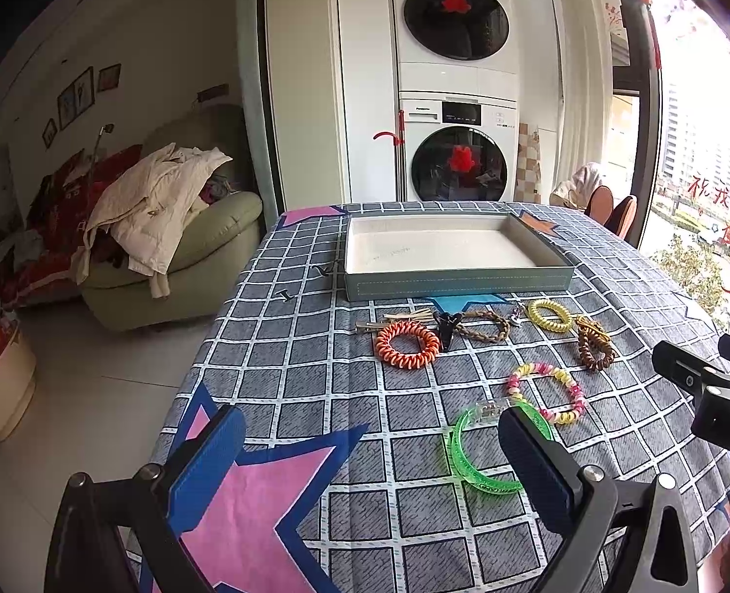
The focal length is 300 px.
Depth ordering question: the surface at (598, 459) in front of the surface at (287, 395) relative to the camera?
[a] No
[b] Yes
-> [b] Yes
Depth ordering question: the surface at (383, 510) in front of the surface at (386, 146) relative to the camera?
[a] No
[b] Yes
-> [b] Yes
Depth ordering question: the surface at (423, 69) in front of the surface at (319, 255) relative to the camera?
[a] Yes
[b] No
-> [b] No
camera to the surface at (351, 336) distance pls
[a] 101.2cm
[b] 29.1cm
[c] 54.3cm
-> [b] 29.1cm
The surface at (386, 146) is how far from the surface at (383, 510)?
[a] 290.6cm
[b] 150.2cm
[c] 562.1cm
-> [b] 150.2cm
